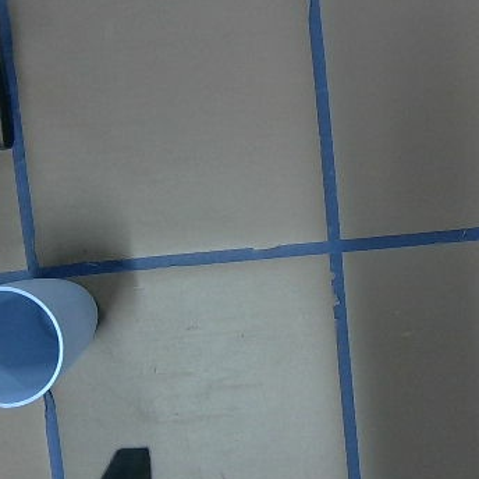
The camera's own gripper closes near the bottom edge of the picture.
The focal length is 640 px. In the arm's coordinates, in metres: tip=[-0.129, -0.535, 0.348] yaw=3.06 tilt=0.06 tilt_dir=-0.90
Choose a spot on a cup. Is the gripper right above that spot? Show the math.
Cup: at (16, 334)
Going straight down, the gripper lands at: (327, 277)
Error right in the image ≈ -0.239 m
Error up in the image ≈ -0.041 m
Image right, in the arm's axes = (cos(yaw), sin(yaw)) = (cos(3.06), sin(3.06)) = (-0.997, 0.082)
Image up, in the arm's axes = (-sin(yaw), cos(yaw)) = (-0.082, -0.997)
Move = error right × image right + error up × image up = -0.239 × (-0.997, 0.082) + (-0.041) × (-0.082, -0.997) = (0.242, 0.021) m
New position = tip + move = (-0.129, -0.535) + (0.242, 0.021) = (0.113, -0.514) m
Distance to move = √(0.242² + 0.021²) = 0.243 m
Lined up (within 0.02 m)? 0.243 ≥ 0.02, so no
